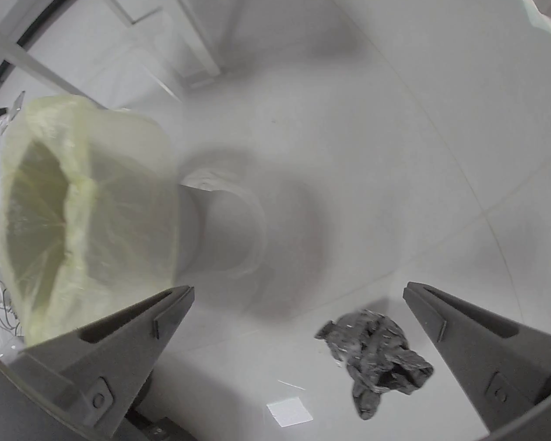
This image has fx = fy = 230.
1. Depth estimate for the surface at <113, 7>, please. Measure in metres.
0.423m
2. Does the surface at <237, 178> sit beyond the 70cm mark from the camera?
nope
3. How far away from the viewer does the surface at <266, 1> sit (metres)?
0.406m
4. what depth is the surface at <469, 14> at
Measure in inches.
11.5in
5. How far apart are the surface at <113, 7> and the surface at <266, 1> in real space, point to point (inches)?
19.7in
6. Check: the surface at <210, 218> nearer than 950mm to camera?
yep
